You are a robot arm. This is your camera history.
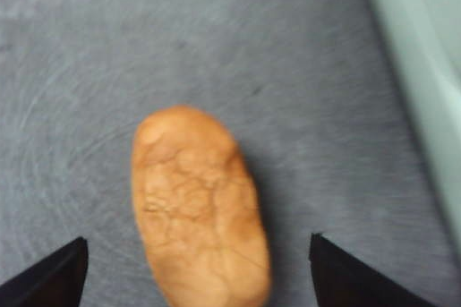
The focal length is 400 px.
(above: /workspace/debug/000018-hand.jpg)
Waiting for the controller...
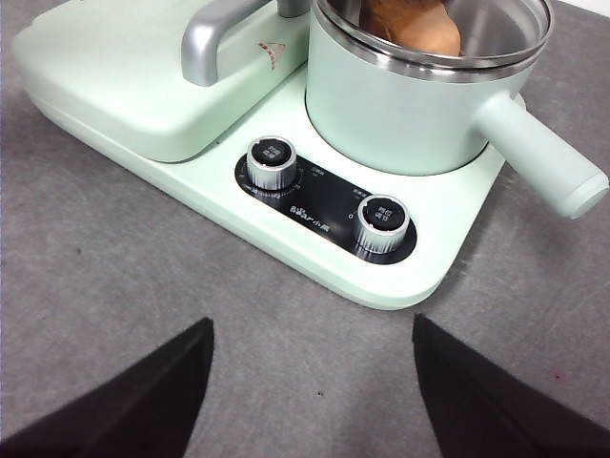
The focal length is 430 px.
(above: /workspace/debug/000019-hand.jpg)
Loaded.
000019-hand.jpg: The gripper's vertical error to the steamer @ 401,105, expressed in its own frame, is 46 millimetres up.
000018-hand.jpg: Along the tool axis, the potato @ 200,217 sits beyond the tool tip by 31 millimetres.
